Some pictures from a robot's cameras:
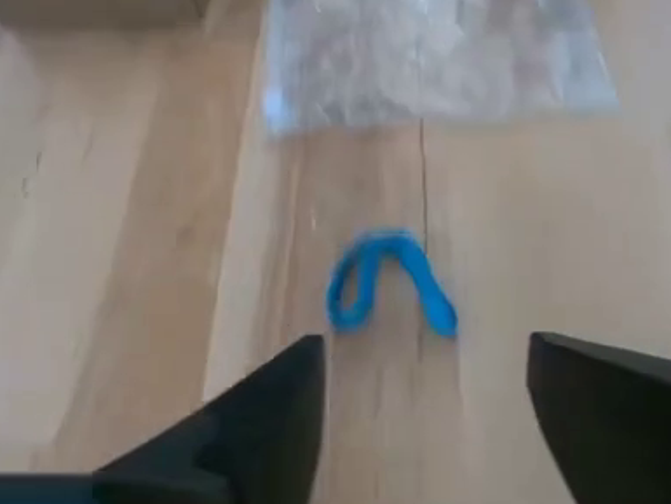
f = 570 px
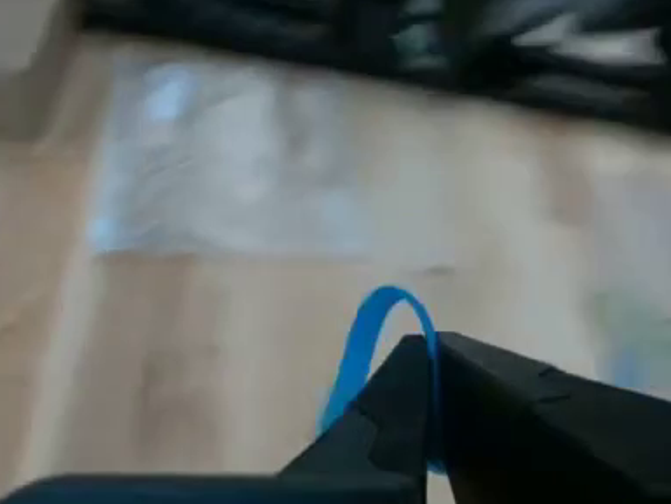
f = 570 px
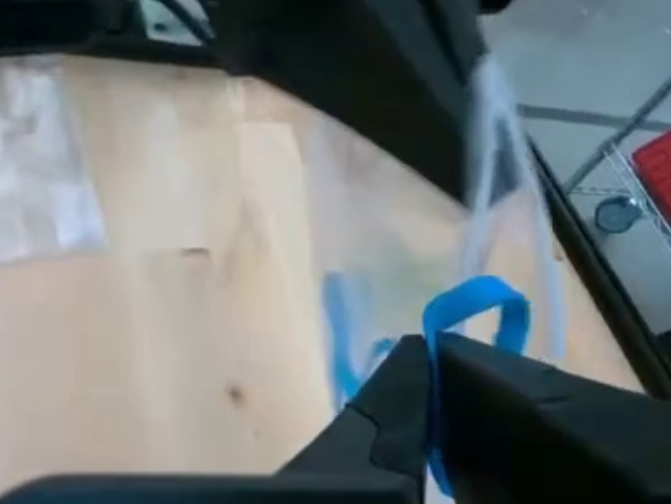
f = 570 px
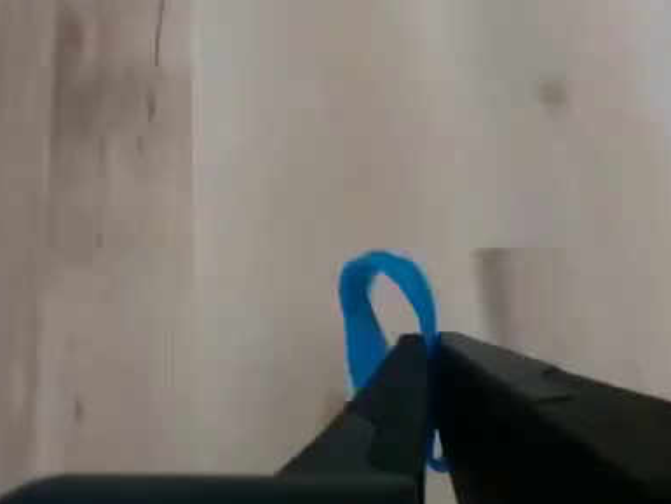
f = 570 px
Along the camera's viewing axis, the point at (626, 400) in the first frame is 7 cm out.
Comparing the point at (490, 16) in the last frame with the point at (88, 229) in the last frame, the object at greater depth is the point at (490, 16) in the last frame.
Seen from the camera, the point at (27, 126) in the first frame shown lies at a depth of 26 cm.
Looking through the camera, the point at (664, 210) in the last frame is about 19 cm away.
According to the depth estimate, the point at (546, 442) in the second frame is 6 cm from the camera.
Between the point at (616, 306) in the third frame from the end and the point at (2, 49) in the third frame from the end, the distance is 40 cm.
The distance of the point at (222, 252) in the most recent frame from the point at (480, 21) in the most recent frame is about 13 cm.
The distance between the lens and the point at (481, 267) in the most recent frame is 18 cm.
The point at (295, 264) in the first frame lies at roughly 21 cm from the camera.
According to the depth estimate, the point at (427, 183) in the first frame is 23 cm from the camera.
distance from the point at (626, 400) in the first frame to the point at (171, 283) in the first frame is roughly 18 cm
